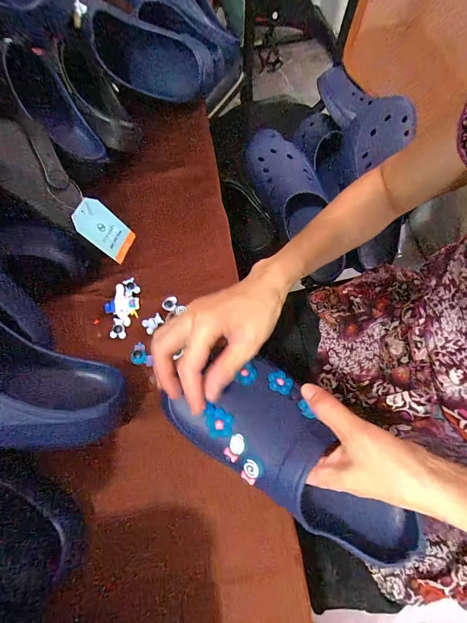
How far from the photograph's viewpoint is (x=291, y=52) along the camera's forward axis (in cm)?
173.3

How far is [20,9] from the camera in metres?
0.478

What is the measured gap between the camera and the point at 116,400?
1.189 ft

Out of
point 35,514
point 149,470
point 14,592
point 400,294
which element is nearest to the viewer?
point 14,592

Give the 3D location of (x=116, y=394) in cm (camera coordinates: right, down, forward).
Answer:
(-13.6, 9.7, 36.3)

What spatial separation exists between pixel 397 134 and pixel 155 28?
17.42 inches

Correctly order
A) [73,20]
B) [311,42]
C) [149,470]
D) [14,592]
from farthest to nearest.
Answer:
[311,42]
[73,20]
[149,470]
[14,592]

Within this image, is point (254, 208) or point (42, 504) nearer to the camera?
point (42, 504)

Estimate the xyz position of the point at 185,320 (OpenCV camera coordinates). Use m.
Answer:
(-0.040, 0.008, 0.261)

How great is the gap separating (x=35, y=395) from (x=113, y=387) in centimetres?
7.8

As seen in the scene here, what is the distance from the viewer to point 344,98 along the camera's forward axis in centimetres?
78.1

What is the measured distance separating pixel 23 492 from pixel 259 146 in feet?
2.124

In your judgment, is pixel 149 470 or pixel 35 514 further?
pixel 149 470

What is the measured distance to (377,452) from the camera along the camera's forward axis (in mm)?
225

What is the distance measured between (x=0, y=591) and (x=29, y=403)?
156 mm

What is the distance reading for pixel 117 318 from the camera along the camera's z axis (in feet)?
1.342

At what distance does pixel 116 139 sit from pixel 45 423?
0.412 metres

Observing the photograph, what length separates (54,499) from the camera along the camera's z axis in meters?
0.320

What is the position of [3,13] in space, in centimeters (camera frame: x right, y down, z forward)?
(-35.7, -46.2, 48.5)

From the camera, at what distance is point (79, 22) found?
0.491 m

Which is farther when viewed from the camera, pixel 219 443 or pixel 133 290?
pixel 133 290

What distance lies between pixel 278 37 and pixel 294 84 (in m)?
0.387

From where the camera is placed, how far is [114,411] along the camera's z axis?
1.185 feet
